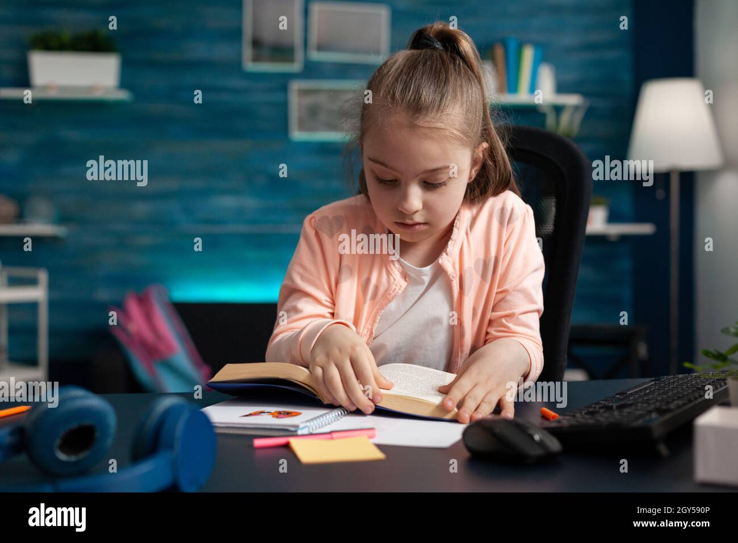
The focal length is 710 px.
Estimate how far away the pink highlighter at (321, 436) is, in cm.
69.3
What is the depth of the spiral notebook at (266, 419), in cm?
75.9
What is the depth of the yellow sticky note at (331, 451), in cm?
64.9
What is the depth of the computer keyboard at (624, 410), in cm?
66.9
